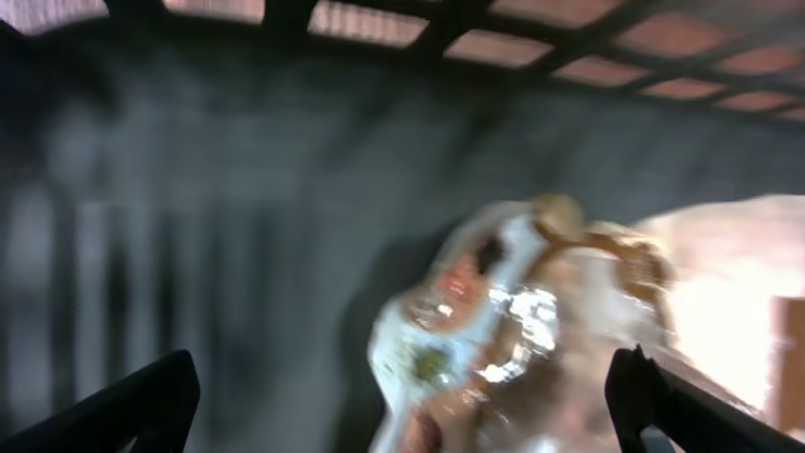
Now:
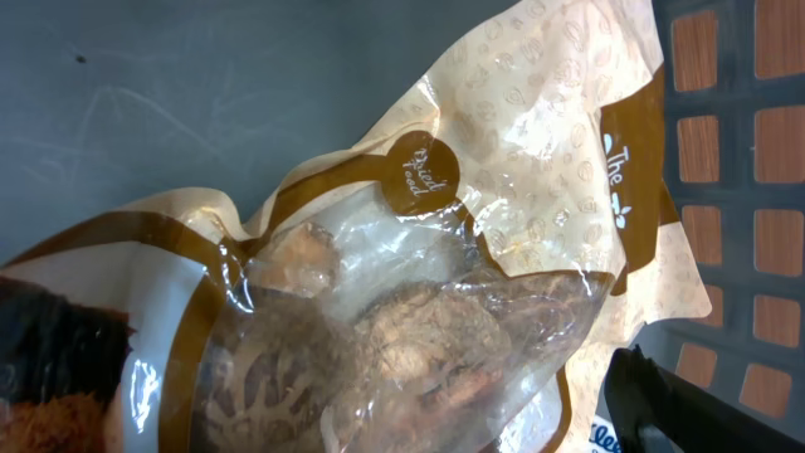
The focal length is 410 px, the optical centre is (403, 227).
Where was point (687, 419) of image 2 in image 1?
on the gripper
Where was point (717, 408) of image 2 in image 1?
on the gripper
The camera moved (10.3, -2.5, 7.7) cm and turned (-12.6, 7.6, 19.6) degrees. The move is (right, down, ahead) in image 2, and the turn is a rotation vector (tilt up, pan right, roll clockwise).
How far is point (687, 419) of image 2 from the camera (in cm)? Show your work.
Match in image 1: it moves with the camera, so can't triangulate
Estimated depth ≈ 6.8 cm
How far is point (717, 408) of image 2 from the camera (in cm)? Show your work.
Match in image 1: it moves with the camera, so can't triangulate
Estimated depth ≈ 6.6 cm
